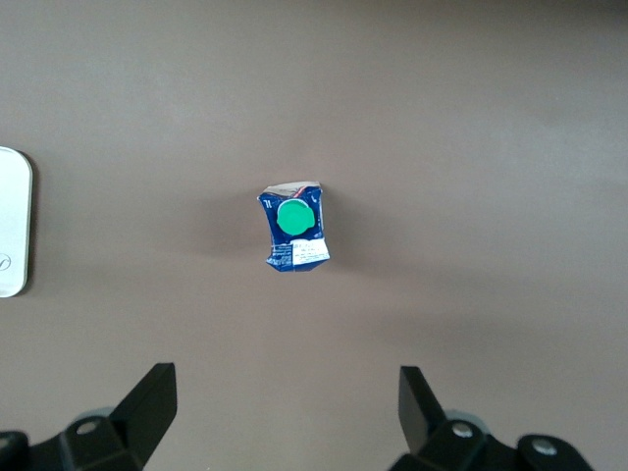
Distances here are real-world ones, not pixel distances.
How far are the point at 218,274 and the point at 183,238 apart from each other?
0.07 meters

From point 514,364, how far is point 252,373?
1.346 feet

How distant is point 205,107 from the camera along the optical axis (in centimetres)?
52.6

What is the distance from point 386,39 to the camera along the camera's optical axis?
0.51 m

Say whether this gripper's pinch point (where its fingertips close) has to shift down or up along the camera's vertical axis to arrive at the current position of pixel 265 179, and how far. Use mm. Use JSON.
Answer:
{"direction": "up", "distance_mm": 142}

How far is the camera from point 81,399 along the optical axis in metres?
0.60

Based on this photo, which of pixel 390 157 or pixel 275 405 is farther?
pixel 275 405

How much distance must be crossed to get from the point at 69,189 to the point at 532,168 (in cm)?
66.8

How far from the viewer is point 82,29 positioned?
1.669ft

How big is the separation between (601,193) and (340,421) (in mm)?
522

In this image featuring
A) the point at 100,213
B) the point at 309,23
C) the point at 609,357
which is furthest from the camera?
the point at 609,357

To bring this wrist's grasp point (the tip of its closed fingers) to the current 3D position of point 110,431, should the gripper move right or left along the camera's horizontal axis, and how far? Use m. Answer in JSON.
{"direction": "left", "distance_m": 0.048}

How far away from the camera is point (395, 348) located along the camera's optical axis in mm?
585

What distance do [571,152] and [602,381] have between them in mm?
364

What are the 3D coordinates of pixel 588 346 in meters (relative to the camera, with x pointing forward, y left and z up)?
(0.585, -0.423, -0.171)

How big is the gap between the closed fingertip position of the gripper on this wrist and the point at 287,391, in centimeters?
47.2

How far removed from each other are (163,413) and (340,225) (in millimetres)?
433

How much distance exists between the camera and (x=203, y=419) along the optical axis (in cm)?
60.6

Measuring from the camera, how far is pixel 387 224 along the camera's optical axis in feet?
1.82

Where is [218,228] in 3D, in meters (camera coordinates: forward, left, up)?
(0.555, 0.143, 0.013)

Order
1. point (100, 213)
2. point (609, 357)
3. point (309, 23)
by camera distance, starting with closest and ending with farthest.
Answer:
point (309, 23)
point (100, 213)
point (609, 357)

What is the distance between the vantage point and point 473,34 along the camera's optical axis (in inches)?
20.08

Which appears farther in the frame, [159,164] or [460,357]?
[460,357]

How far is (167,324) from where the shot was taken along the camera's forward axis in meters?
0.58

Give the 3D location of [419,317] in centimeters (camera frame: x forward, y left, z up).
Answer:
(57.7, -15.7, -12.2)

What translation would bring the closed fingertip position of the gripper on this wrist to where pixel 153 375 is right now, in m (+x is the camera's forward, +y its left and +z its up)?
(-0.027, 0.048, 0.010)
